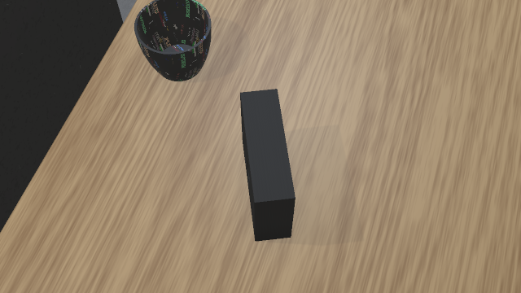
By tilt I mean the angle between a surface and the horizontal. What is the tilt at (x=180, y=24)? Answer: 77 deg
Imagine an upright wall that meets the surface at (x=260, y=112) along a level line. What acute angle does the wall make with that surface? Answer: 90 deg
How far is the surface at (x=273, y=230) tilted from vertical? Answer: 0 deg
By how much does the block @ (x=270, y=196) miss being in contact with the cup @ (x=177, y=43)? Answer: 0.095 m
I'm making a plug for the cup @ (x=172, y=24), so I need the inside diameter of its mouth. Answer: 0.083 m
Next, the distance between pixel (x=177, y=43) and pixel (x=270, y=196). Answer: 0.298 m
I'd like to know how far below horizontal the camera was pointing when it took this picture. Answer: 60 deg
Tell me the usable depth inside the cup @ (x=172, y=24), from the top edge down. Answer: 0.069 m
